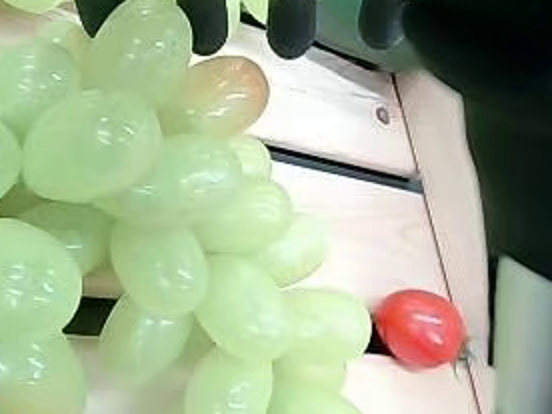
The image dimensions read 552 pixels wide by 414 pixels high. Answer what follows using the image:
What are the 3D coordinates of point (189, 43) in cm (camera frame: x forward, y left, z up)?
(15.5, 2.1, 4.0)

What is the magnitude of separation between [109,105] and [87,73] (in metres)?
0.026

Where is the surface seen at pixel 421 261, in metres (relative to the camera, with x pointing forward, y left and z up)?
(0.275, -0.064, -0.024)

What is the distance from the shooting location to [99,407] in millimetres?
172

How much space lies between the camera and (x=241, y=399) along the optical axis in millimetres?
157

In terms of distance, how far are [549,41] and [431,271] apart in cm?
22.9

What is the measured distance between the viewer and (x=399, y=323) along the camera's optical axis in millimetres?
235

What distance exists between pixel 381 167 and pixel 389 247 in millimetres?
42

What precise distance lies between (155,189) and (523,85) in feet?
0.315

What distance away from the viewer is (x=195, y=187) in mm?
142

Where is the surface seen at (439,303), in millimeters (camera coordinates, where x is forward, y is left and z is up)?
(241, -63, -37)

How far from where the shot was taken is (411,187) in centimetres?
29.7

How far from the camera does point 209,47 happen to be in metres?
0.169

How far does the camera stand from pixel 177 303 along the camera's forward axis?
148 mm

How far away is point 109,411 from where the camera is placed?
17.3cm

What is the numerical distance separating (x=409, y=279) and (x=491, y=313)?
7.32 inches

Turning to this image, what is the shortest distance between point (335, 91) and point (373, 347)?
0.128 metres

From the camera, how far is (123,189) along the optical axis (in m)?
0.135
